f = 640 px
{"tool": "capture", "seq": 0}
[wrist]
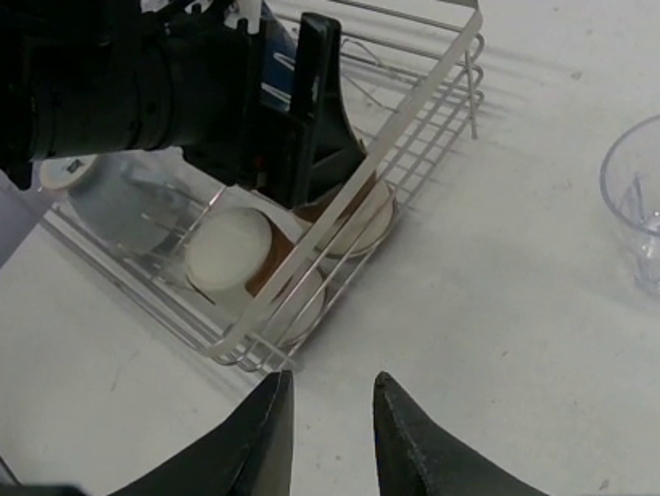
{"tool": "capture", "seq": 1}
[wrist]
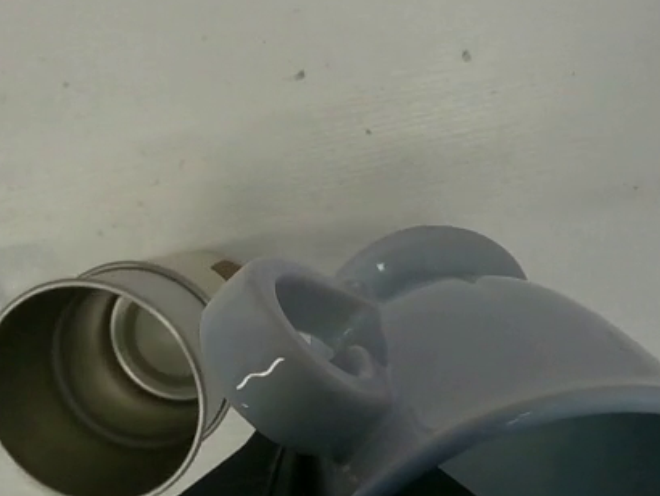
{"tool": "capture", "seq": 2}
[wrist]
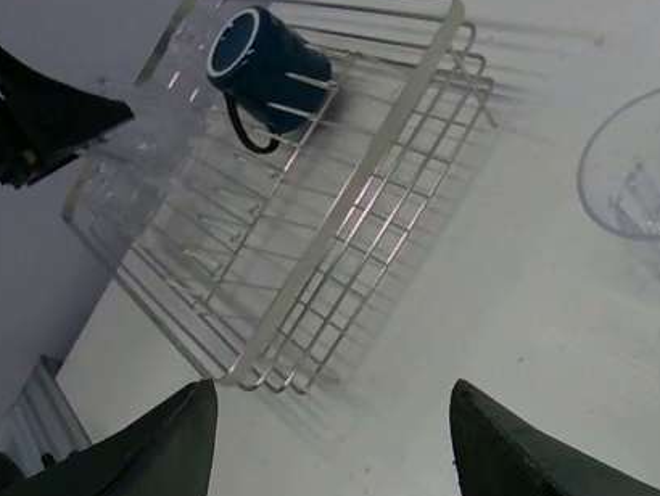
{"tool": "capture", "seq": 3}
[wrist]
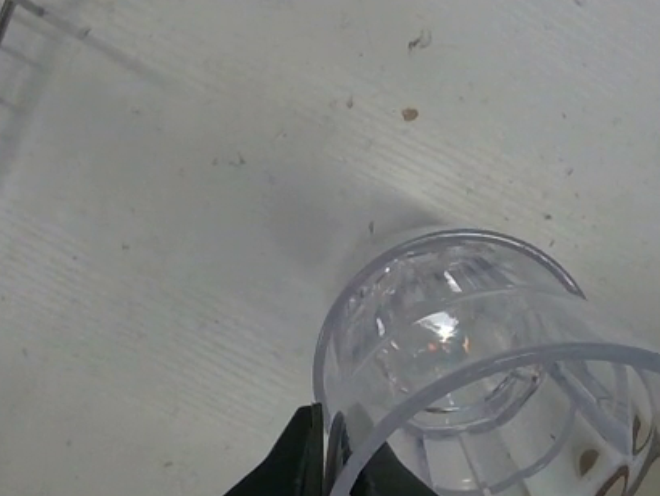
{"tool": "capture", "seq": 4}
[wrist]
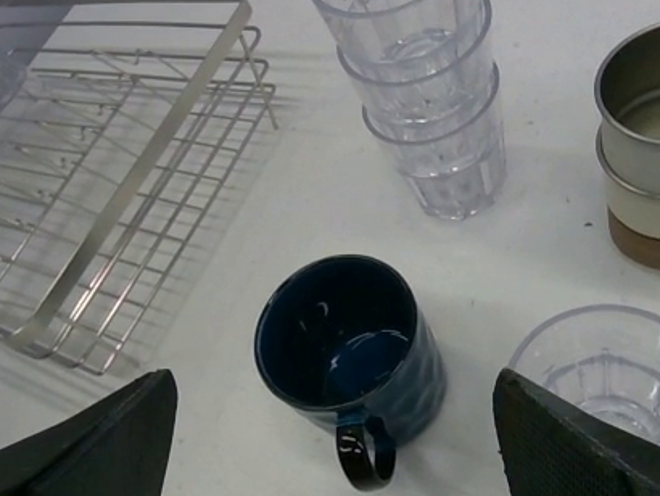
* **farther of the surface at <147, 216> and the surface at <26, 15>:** the surface at <26, 15>
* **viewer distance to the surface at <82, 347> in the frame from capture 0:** 59 cm
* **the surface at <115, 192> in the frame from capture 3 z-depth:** 25 cm
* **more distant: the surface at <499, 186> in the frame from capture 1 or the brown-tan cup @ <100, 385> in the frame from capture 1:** the surface at <499, 186> in the frame from capture 1
